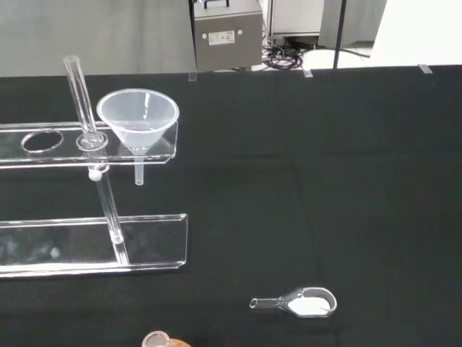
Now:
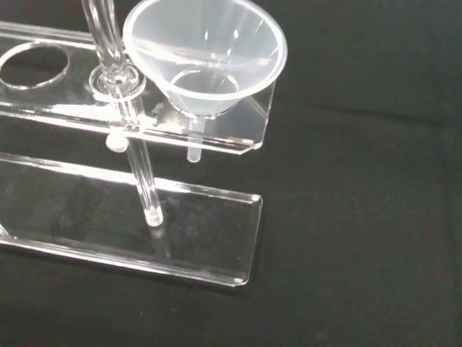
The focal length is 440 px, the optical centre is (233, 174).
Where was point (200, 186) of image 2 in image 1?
[146, 215]
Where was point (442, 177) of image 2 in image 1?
[299, 185]
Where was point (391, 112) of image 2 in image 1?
[263, 154]
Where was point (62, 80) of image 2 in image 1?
[59, 146]
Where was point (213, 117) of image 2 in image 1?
[146, 148]
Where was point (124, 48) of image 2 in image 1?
[93, 122]
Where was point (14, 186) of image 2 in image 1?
[12, 240]
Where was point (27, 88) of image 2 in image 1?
[40, 151]
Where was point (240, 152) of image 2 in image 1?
[164, 162]
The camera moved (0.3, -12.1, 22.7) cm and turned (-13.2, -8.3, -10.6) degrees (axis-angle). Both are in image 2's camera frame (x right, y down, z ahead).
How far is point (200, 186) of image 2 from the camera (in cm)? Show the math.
Match in image 1: (146, 215)
Lens distortion: small
Corrected for the turn = (146, 215) rotated by (13.2, 8.3, 10.6) degrees = (214, 103)
Shift in y = 103 - 186 = -83 px
Pixels from centre = 103 - 174 = -71 px
Depth = (focal length · move down - pixels from centre · move ahead) / shift = (440 · (-12.1) - (-71) · 22.7) / (-83) = (-5324 - (-1611.7)) / (-83) = -3712.3 / (-83) = 44.7 cm
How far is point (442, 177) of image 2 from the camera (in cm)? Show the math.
Match in image 1: (299, 185)
Lens distortion: small
Corrected for the turn = (299, 185) rotated by (13.2, 8.3, 10.6) degrees = (374, 100)
Shift in y = 100 - 177 = -77 px
Pixels from centre = 100 - 174 = -74 px
Depth = (focal length · move down - pixels from centre · move ahead) / shift = (440 · (-12.1) - (-74) · 22.7) / (-77) = (-5324 - (-1679.8)) / (-77) = -3644.2 / (-77) = 47.3 cm
